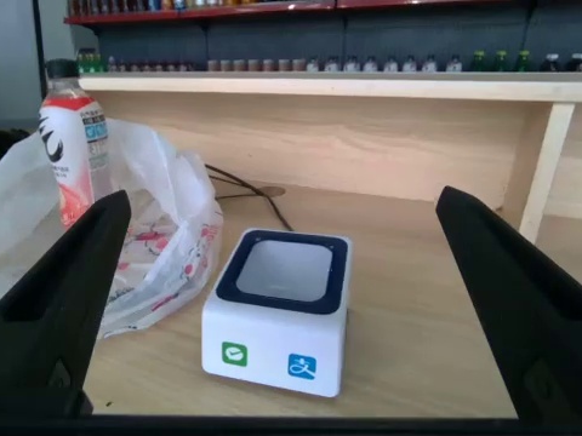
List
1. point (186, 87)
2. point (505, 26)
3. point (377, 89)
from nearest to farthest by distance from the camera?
point (377, 89) → point (186, 87) → point (505, 26)

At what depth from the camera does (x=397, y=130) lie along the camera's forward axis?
1.867 feet

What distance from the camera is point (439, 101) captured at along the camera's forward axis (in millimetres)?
535

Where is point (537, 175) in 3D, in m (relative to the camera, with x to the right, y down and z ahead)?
(0.259, -0.046, 0.440)

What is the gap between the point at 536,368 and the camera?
0.083 m

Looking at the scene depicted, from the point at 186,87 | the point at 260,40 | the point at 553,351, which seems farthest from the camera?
the point at 260,40

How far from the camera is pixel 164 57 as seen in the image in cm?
198.0

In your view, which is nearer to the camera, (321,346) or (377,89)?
(321,346)

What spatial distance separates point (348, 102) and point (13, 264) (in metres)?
0.471

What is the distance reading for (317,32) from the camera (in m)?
1.830

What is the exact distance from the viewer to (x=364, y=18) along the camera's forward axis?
1.761 m

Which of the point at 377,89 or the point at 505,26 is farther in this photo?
the point at 505,26

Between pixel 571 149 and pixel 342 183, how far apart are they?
0.285 meters

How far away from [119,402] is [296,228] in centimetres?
30.0

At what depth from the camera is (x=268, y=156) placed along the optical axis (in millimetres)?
652

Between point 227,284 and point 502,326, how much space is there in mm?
218

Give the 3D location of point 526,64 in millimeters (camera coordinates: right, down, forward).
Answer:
(901, -590, 1594)

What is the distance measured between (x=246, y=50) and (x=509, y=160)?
166.6 cm

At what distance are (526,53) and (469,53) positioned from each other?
207 millimetres

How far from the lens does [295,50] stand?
1887mm

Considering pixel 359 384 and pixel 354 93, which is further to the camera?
pixel 354 93

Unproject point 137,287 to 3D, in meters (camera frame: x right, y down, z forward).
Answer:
(-0.147, 0.067, 0.368)

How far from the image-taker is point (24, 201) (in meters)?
0.441
